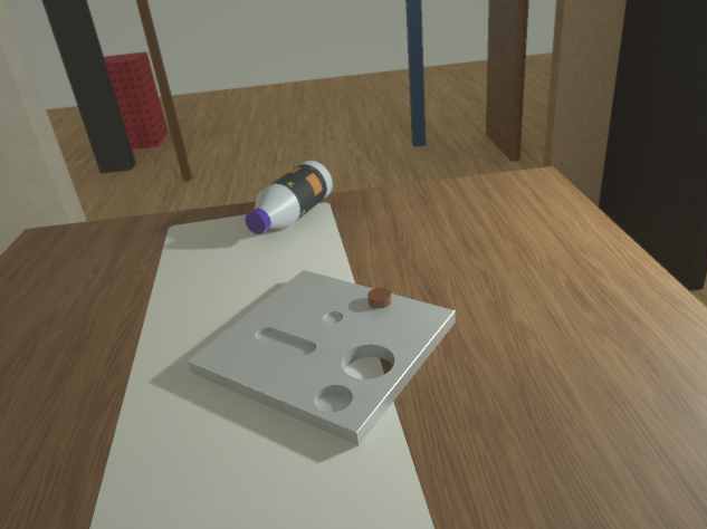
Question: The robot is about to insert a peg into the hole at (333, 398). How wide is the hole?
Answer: 1.2 inches.

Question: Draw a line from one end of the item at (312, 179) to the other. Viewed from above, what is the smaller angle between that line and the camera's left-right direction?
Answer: 63°.

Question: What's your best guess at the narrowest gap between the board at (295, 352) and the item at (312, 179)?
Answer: 4.1 inches.

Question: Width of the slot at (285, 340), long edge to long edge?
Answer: 0.8 inches.

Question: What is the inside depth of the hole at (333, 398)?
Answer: 0.3 inches.

